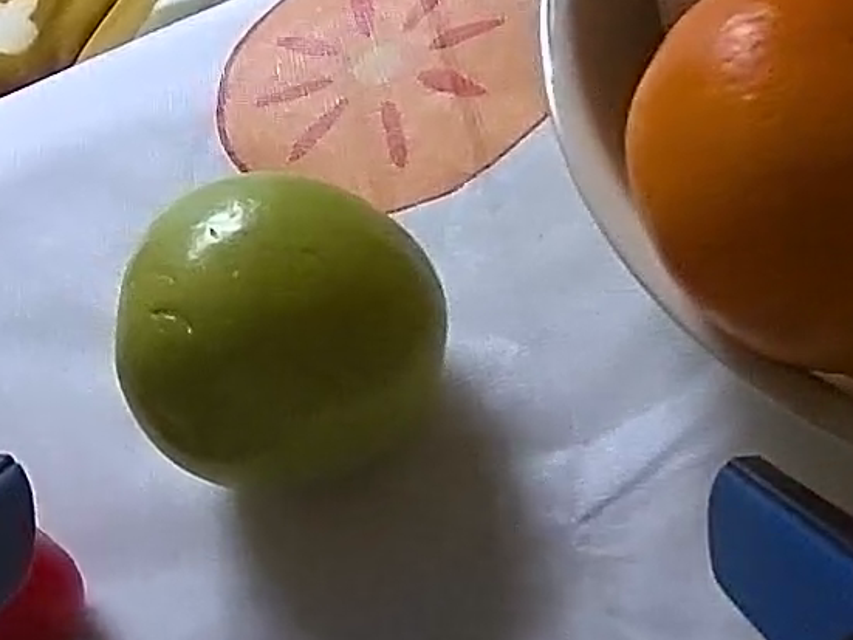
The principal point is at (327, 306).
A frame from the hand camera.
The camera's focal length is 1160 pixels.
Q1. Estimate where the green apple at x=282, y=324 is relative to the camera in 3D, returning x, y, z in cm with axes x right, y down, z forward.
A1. (-1.2, 2.0, 17.9)

